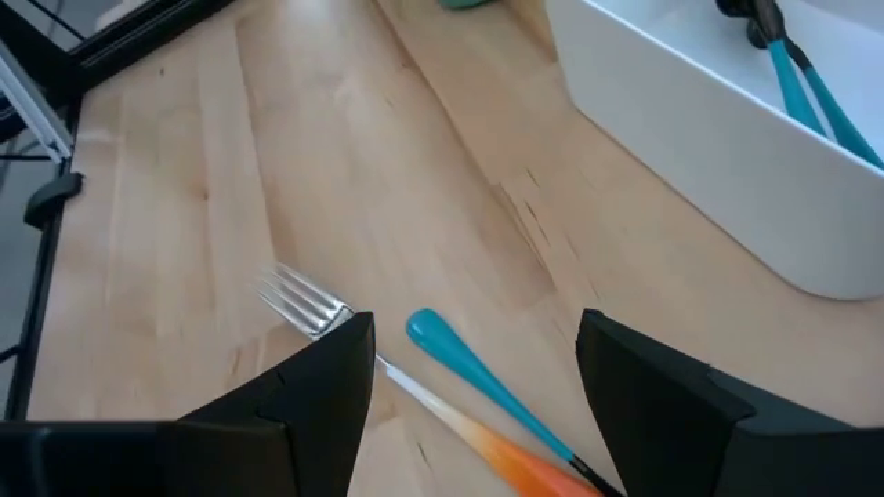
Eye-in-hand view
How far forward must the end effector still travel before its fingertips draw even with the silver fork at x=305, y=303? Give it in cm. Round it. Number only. 13
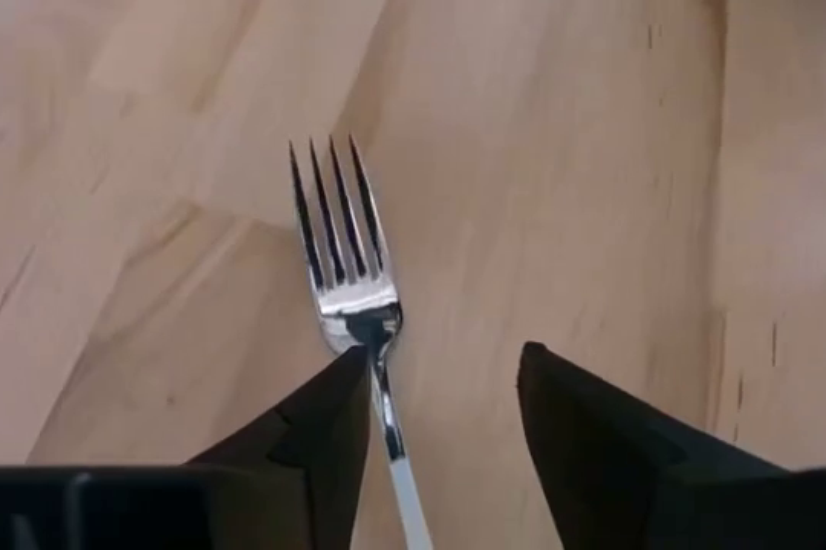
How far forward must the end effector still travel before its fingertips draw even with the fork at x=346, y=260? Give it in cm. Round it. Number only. 5
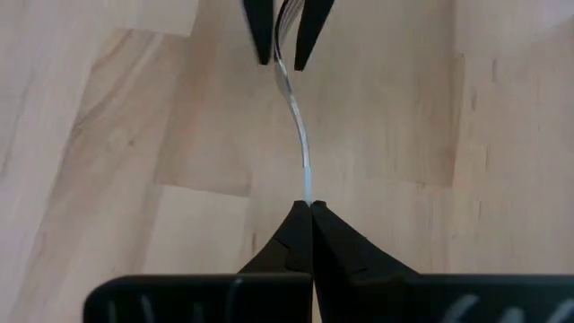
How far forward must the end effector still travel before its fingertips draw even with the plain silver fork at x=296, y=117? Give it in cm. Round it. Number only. 5
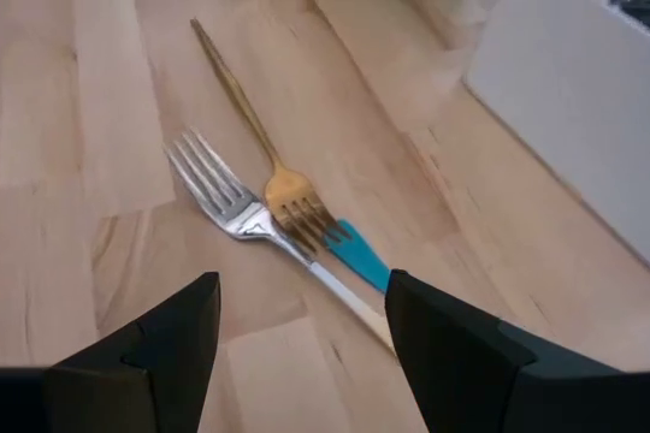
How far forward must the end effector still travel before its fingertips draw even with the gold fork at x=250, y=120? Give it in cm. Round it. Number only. 15
